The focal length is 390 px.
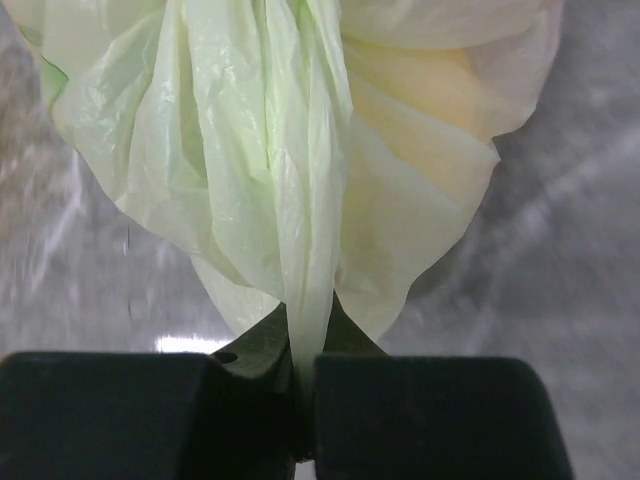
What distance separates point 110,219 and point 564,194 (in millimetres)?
255

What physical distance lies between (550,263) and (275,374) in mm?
182

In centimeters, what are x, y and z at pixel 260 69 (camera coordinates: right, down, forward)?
(-1.9, -4.7, 10.9)

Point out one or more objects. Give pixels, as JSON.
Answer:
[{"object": "fruit", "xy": [420, 95]}]

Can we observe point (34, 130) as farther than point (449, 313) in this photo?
Yes

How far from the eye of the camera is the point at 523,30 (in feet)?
0.598

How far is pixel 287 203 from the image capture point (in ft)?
0.324

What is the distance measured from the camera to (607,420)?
0.645ft

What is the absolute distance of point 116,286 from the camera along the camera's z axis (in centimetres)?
24.0

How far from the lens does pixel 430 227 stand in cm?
17.3

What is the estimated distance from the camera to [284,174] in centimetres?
9.9

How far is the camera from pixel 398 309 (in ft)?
0.617

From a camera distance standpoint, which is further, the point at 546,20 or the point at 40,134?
the point at 40,134

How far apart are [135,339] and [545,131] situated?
25.8cm

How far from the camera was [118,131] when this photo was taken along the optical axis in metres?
0.155

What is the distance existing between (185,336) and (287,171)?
17.2cm

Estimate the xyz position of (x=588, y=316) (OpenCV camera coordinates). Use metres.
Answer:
(0.131, 0.040, 0.196)

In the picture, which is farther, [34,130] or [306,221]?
[34,130]
